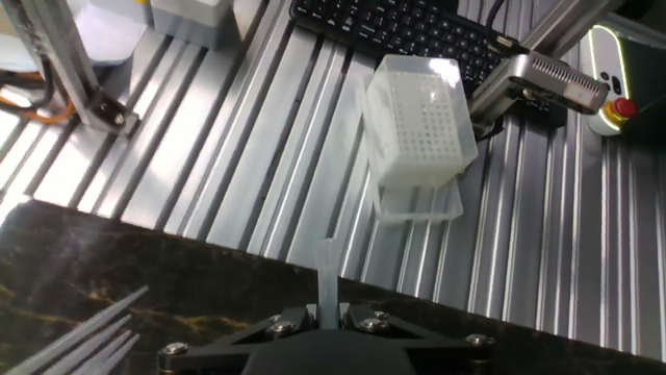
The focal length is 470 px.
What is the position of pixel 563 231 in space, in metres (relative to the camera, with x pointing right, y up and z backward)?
(0.267, -0.057, -0.556)

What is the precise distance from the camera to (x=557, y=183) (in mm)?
584

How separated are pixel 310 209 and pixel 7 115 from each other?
309mm

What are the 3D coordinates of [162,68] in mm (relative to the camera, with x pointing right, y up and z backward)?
(-192, 126, -521)

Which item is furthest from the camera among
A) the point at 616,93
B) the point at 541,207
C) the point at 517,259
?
the point at 616,93

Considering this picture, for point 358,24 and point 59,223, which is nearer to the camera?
point 59,223

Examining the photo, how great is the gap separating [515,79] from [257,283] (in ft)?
0.967

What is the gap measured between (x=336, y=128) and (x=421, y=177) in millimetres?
114

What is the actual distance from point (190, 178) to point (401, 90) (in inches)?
9.11

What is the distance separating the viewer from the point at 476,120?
0.554m

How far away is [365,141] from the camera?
1.781ft

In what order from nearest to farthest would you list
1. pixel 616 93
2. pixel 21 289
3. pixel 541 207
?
pixel 21 289, pixel 541 207, pixel 616 93

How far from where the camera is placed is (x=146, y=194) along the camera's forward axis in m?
0.457

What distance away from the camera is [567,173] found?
1.950 feet

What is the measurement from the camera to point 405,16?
0.611m

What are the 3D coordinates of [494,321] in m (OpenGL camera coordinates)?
(0.164, -0.143, -0.489)

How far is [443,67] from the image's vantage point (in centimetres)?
50.9

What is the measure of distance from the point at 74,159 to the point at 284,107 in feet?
0.718

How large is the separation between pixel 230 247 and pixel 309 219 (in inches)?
3.34

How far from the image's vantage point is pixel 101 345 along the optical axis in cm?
39.5

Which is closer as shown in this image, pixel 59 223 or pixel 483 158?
pixel 59 223

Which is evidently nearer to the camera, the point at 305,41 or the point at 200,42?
the point at 200,42

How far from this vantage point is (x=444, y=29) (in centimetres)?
61.7
